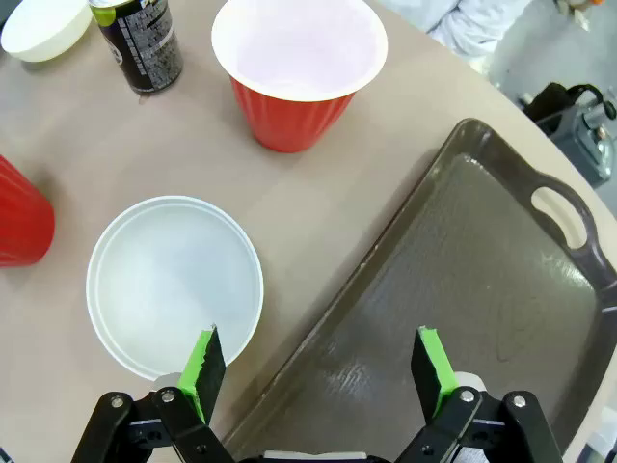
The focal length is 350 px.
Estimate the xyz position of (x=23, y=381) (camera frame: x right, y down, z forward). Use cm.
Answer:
(-24.6, 12.3, 20.9)

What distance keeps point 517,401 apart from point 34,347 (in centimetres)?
32.3

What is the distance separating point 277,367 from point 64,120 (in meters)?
0.284

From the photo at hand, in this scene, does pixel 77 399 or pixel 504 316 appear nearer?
pixel 77 399

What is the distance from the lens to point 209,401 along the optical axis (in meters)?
0.111

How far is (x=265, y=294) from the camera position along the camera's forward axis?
24.6 centimetres

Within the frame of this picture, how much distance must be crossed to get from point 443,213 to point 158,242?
0.224m

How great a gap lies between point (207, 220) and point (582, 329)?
14.37 inches

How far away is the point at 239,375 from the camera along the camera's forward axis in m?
0.234

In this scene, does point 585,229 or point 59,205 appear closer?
point 59,205

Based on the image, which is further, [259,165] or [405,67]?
[405,67]

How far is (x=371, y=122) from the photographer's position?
279 millimetres

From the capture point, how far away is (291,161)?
10.44 inches

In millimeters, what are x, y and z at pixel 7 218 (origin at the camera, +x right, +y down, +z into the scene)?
(-194, -13, 164)

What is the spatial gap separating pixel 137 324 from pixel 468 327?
0.256m

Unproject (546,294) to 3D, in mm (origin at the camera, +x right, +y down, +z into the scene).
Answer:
(220, 52, 270)

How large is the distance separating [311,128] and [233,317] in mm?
136

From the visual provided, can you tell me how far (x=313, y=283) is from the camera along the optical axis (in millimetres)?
251

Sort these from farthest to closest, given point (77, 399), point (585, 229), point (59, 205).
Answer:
point (585, 229)
point (59, 205)
point (77, 399)

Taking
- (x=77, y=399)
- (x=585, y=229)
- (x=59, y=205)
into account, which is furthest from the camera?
(x=585, y=229)

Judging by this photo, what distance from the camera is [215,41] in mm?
162

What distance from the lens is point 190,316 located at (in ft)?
0.778

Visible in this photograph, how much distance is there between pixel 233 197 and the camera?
256 mm
